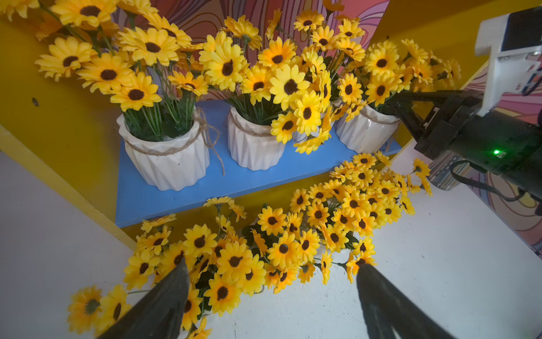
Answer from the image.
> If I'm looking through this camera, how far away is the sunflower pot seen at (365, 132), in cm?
Close to 32.3cm.
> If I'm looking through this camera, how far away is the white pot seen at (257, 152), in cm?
Close to 26.0cm.
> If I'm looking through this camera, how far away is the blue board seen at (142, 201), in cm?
Close to 23.5cm.
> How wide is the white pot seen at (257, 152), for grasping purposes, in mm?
Something like 83mm.
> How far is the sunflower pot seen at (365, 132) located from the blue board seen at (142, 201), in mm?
approx 346mm
